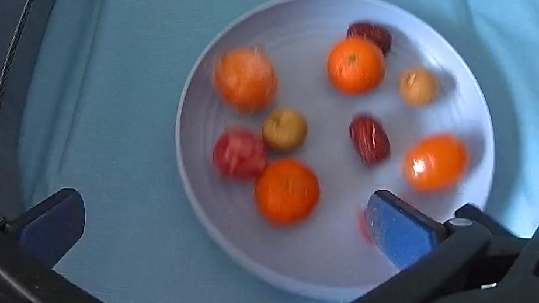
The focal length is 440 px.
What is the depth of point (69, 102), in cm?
28.5
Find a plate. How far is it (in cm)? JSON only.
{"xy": [320, 258], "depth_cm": 23.0}
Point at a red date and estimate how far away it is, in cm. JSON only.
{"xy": [369, 137], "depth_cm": 25.1}
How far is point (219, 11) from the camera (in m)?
0.318
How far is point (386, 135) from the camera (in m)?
0.255
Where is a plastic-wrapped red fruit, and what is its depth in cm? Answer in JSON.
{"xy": [239, 156], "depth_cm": 24.4}
